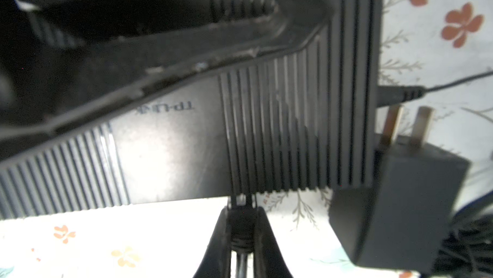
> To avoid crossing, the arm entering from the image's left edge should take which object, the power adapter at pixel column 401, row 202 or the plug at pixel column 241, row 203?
the plug
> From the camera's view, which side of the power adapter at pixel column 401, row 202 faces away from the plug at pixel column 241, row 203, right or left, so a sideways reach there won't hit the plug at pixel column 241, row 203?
right
